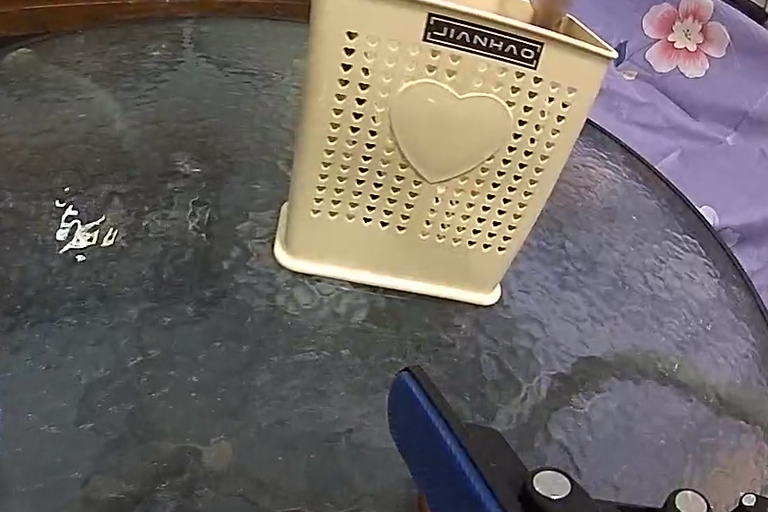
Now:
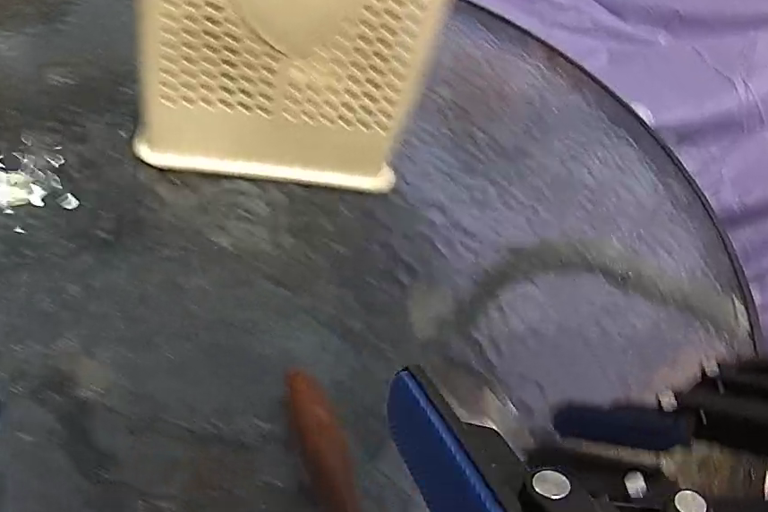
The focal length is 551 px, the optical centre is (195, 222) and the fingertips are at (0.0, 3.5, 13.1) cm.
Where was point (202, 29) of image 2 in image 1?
[359, 152]
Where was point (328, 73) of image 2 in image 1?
[462, 200]
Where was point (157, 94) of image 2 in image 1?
[307, 207]
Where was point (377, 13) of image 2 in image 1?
[514, 150]
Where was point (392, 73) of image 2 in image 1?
[518, 204]
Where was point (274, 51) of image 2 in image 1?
[418, 177]
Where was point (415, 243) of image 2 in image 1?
[517, 354]
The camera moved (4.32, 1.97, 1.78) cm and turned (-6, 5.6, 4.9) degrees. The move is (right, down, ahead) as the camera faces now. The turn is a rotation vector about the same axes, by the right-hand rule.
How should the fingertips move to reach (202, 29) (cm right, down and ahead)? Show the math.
In image 1: (359, 152)
Lens distortion: small
With the camera's turn undone = (359, 152) rotated by (6, -5.6, -4.9) degrees = (296, 83)
Shift in x = 296 − 202 = 94 px
Pixels from centre = 296 − 195 = 101 px
Depth = (focal length × move right − pixels from centre × move ahead) / shift = (551 × 4.32 − 101 × 1.78) / 94 = (2380.32 − 179.78) / 94 = 2200.54 / 94 = 23.4 cm
Right of the camera ≈ 0.3 cm
Down from the camera ≈ -8.6 cm
Offset = (right, down, depth) − fingertips = (0.3, -8.6, 23.4) − (0.0, 3.5, 13.1) = (0.3, -12.1, 10.3) cm
Would the fingertips close on that exact spot? no
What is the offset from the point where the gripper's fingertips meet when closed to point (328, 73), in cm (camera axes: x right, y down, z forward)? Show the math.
In image 1: (462, 200)
Lens distortion: too large to triangulate
Estimated depth ≈ 23.4 cm
Right of the camera ≈ 5.9 cm
Down from the camera ≈ -6.6 cm
Offset = (right, down, depth) − fingertips = (5.9, -6.6, 23.4) − (0.0, 3.5, 13.1) = (5.9, -10.1, 10.3) cm
Would the fingertips close on that exact spot? no
